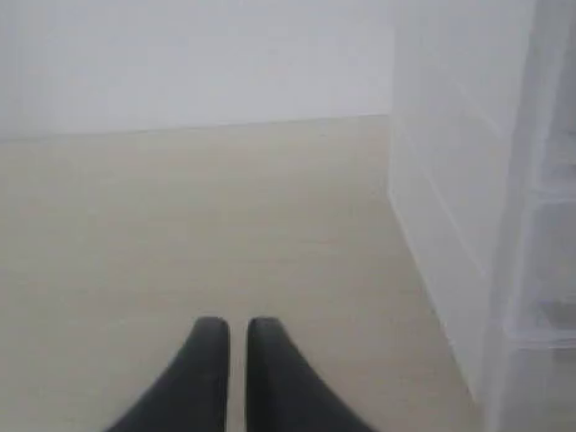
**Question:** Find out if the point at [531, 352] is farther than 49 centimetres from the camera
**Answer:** no

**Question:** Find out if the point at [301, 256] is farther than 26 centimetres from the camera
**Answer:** yes

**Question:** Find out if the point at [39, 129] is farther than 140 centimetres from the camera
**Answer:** no

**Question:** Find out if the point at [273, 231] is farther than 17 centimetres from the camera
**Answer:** yes

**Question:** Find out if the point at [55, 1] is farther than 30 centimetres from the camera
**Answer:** yes

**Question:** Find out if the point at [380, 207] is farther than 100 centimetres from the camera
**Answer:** no

